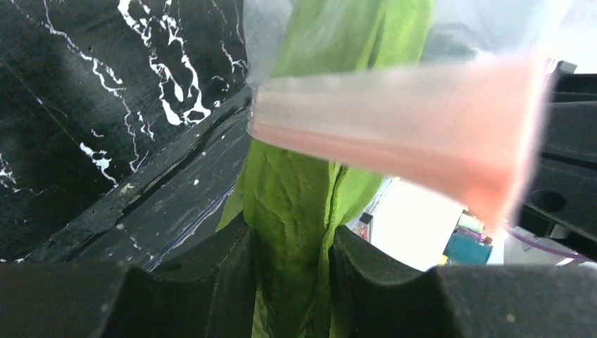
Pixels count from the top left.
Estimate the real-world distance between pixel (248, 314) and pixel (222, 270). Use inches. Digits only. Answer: 1.1
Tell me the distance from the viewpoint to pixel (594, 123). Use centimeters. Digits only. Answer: 9.7
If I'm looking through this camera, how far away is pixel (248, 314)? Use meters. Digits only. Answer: 0.089
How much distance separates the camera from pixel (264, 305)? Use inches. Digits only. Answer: 4.4
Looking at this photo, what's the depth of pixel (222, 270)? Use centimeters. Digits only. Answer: 6.9
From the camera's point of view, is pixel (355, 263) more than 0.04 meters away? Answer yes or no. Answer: Yes
